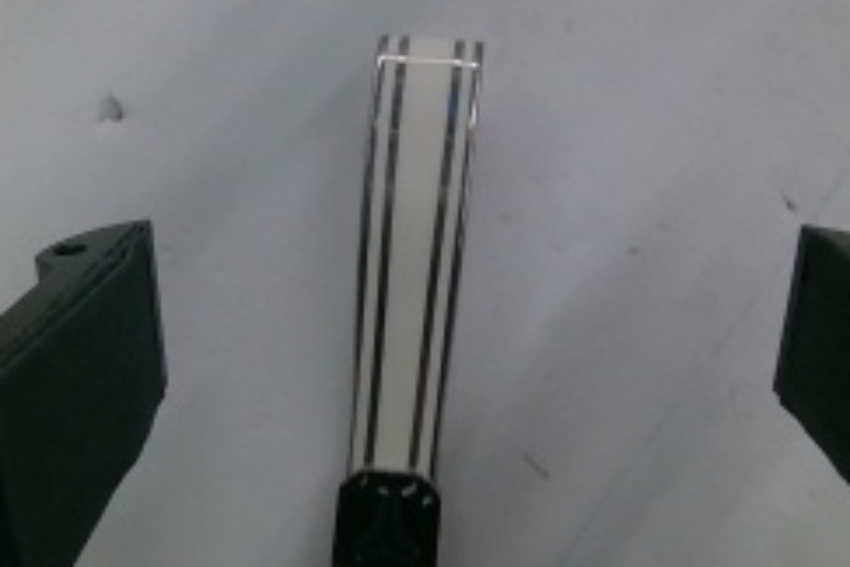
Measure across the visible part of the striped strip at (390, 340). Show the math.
Actual size ≈ 1.5 cm
Opposite edges: (354, 337), (448, 345)
Size in the image = √((448 − 354)² + (345 − 337)²) = 94 px
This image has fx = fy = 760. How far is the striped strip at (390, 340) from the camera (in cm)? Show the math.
Distance = focal length × actual size ÷ size in the image = 760 × 1.5 ÷ 94 = 12.1 cm
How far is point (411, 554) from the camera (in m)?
0.116
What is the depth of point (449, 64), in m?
0.123
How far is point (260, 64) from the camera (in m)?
0.147
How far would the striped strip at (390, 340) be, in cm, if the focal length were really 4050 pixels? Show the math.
Distance = focal length × actual size ÷ size in the image = 4050 × 1.5 ÷ 94 = 64.6 cm
